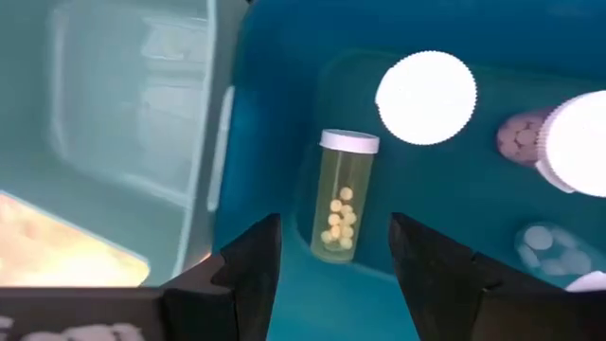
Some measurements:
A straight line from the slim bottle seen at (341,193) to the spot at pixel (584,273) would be 10cm long.
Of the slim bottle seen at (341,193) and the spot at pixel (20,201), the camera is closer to the slim bottle seen at (341,193).
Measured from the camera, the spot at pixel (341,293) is 14cm away.
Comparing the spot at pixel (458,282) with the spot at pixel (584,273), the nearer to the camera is the spot at pixel (458,282).
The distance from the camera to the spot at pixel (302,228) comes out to 17cm.
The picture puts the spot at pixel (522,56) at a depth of 11cm.
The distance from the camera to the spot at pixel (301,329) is 12cm.
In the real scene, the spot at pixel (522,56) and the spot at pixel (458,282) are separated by 9cm, point to point.
